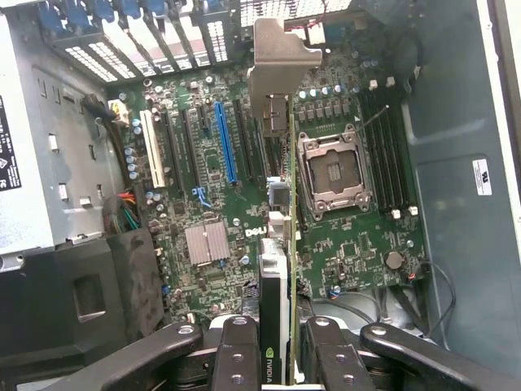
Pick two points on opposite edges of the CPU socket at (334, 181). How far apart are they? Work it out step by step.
True size ~ 8.3 cm
Edge pixels: (326, 136), (340, 208)
Size in pixels = sqrt((340 - 326)**2 + (208 - 136)**2) = 73 px
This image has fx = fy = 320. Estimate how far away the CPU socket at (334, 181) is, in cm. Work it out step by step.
Distance = focal length * true size / size in pixels = 320 * 8.3 / 73 = 36.4 cm
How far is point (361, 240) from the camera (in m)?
0.37
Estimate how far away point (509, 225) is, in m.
0.24
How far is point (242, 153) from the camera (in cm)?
36.3
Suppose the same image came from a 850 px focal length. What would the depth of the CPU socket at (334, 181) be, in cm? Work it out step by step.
Distance = focal length * true size / size in pixels = 850 * 8.3 / 73 = 96.6 cm
